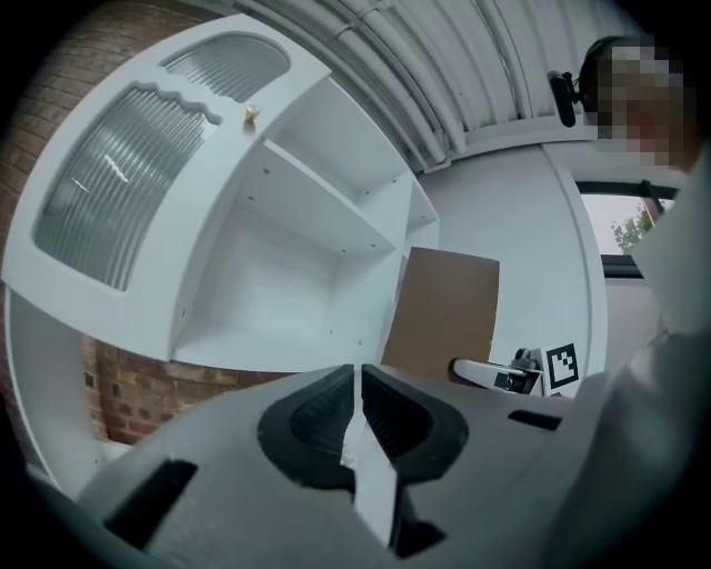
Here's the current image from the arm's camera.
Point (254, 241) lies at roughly forty centimetres from the camera.
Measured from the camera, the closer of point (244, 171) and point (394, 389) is point (394, 389).
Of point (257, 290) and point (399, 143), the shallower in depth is point (257, 290).
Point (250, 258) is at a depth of thirty-nine centimetres.
